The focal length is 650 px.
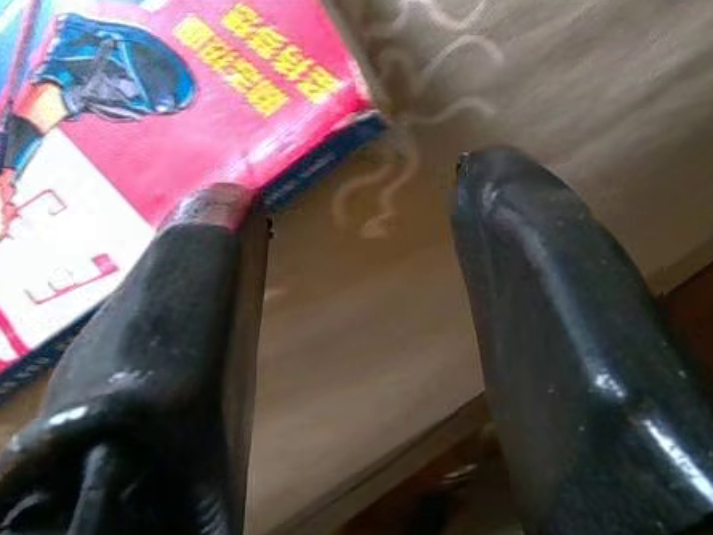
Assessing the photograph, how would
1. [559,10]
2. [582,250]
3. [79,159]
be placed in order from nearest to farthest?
[582,250], [559,10], [79,159]

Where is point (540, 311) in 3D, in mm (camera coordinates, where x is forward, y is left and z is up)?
(64, -18, -4)

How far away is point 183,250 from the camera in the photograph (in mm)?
69

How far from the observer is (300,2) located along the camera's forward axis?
11.8 centimetres

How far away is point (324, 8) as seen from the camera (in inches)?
4.62

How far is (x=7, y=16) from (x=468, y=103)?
10.5cm

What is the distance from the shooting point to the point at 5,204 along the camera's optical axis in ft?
0.47

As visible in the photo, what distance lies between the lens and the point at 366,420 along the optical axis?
0.462ft

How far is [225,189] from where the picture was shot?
10.3cm

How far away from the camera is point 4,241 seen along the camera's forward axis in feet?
0.47

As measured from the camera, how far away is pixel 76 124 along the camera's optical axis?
0.14 metres

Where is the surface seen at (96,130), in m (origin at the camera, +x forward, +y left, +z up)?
(0.133, 0.054, 0.028)

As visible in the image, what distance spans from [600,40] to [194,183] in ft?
0.26

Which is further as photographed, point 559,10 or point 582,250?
point 559,10

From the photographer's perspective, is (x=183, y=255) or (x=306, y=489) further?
(x=306, y=489)

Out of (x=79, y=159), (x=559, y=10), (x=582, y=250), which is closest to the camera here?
(x=582, y=250)

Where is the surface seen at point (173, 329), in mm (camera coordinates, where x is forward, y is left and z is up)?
(60, 17, -6)

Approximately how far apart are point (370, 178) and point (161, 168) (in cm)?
4.2

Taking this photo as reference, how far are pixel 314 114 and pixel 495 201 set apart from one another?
1.65 inches

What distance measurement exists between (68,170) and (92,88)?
0.059 ft

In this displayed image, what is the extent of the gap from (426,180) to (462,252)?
18 millimetres

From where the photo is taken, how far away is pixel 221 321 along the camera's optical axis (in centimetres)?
6.2
